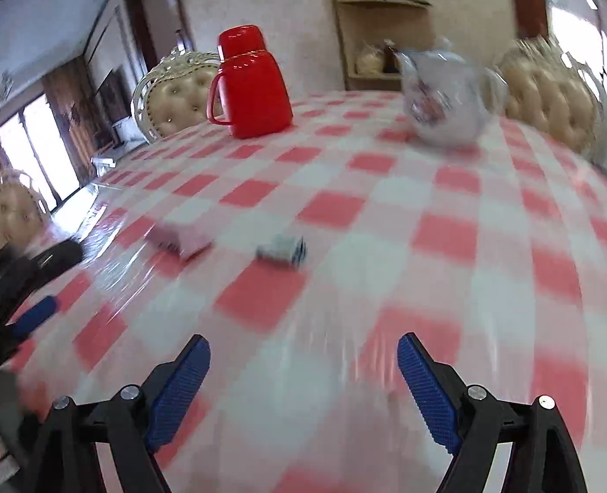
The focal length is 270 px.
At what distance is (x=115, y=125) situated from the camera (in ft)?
9.783

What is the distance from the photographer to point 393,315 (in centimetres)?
15.8

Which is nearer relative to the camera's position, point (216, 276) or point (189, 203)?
point (216, 276)

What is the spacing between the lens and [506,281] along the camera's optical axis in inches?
6.19

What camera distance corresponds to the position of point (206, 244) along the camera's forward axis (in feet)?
0.802

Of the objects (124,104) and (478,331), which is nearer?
(478,331)

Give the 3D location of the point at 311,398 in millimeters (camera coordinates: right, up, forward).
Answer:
(4, -80, 126)

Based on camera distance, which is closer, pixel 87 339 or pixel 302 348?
pixel 302 348

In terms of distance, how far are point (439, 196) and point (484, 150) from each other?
0.193 meters

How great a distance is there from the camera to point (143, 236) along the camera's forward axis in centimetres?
28.4

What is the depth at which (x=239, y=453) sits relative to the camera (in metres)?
0.106

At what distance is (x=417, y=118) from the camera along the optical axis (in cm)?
33.8

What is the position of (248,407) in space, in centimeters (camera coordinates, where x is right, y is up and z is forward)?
(-3.1, -8.8, 12.6)

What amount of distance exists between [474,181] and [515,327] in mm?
199

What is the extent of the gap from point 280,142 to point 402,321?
376mm

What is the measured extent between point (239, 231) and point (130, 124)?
3.584 m

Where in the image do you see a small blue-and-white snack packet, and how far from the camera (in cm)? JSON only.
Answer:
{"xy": [284, 249], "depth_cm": 22.0}

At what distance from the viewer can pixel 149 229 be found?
0.294 m
